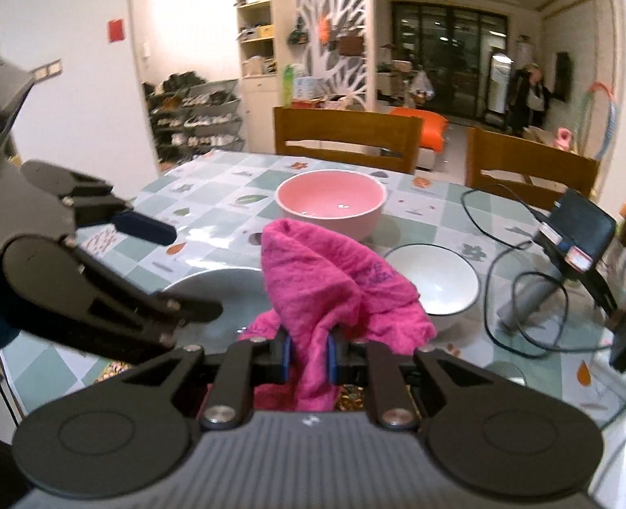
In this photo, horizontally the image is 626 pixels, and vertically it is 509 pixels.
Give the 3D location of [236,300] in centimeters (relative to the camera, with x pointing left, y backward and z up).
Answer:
(7.5, -28.8, -4.5)

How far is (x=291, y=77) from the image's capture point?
2.636 metres

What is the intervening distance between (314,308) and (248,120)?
127.46 inches

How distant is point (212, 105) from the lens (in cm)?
285.8

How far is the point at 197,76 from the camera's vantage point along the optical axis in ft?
9.234

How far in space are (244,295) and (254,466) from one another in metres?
0.252

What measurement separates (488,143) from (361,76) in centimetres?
234.6

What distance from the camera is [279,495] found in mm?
35

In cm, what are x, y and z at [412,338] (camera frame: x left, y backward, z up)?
(-4.2, -12.0, -3.6)

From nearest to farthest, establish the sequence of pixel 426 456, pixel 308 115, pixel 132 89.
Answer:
pixel 426 456 < pixel 308 115 < pixel 132 89

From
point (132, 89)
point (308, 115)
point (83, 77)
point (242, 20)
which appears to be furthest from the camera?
point (242, 20)

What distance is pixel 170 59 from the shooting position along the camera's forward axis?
273.2cm

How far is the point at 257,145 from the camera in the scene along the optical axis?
304.3 cm

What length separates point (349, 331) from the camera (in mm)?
117

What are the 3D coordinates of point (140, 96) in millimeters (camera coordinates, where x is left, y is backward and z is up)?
(1106, -1516, 1020)

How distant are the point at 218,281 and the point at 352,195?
276 mm

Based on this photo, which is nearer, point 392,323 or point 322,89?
point 392,323

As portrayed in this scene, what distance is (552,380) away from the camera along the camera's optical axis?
0.226 m

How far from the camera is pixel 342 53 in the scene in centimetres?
246.0

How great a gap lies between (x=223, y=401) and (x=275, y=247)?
0.236ft

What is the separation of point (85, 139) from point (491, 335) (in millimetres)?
1955

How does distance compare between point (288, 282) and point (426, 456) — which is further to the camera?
point (288, 282)

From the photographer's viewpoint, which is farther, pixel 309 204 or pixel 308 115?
pixel 308 115
